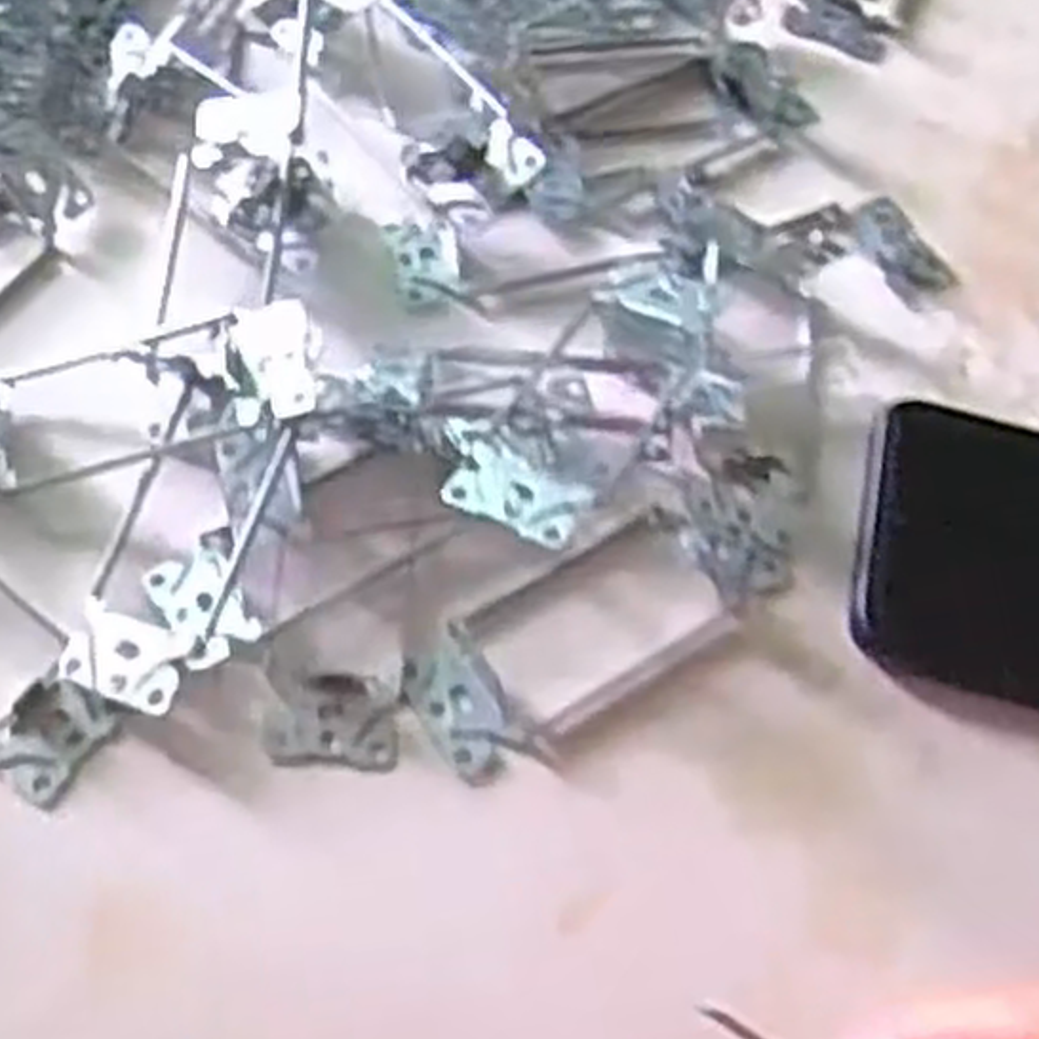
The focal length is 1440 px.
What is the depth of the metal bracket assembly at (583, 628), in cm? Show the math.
Endpoints: (418, 728), (702, 543)
Real span ≈ 8.9 cm
Span in the image = √((702 - 418)² + (728 - 543)²) = 339 px
Depth = focal length × real span / span in the image = 1440 × 8.9 / 339 = 37.8 cm
